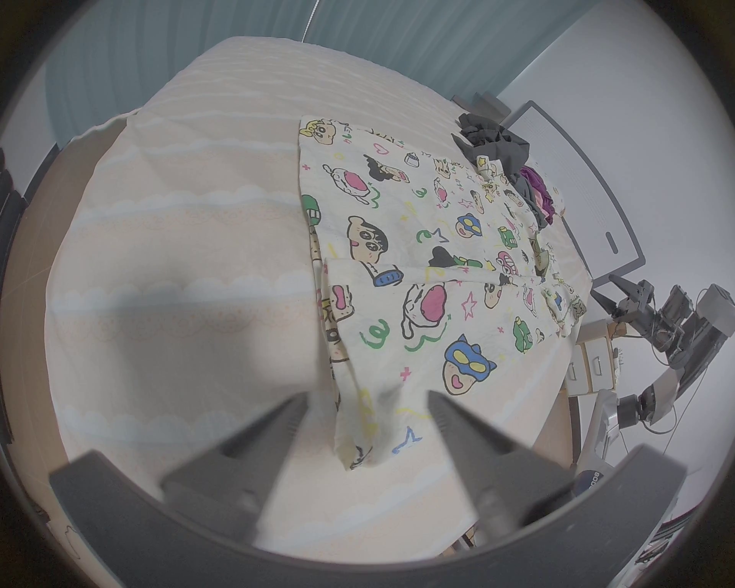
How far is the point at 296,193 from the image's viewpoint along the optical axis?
0.151 meters

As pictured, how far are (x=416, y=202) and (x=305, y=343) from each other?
192mm

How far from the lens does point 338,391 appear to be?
0.096 meters

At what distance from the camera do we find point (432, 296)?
0.450 ft

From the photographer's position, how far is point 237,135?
148mm

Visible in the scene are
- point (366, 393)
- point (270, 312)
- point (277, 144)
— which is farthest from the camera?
point (277, 144)

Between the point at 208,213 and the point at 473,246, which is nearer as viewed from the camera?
the point at 208,213

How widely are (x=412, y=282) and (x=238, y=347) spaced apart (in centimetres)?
11.5

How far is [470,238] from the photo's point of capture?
0.230 metres

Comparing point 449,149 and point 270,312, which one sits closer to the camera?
point 270,312

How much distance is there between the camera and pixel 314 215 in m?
0.146

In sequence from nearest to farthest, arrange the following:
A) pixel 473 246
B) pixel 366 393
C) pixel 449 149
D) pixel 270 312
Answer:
1. pixel 366 393
2. pixel 270 312
3. pixel 473 246
4. pixel 449 149

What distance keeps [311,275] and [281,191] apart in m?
0.080

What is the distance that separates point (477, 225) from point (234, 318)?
0.294 metres

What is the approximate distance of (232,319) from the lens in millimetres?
102

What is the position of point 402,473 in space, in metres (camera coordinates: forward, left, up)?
(0.103, -0.024, -0.120)

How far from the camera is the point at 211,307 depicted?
0.098 metres

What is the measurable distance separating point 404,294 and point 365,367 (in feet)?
0.182

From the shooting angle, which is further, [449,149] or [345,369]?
[449,149]

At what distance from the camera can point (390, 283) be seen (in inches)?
4.94

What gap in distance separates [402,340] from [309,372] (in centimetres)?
5.7

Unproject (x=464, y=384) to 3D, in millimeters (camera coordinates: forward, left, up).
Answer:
(133, -74, -69)

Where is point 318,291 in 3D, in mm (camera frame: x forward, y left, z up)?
(127, 31, 1)
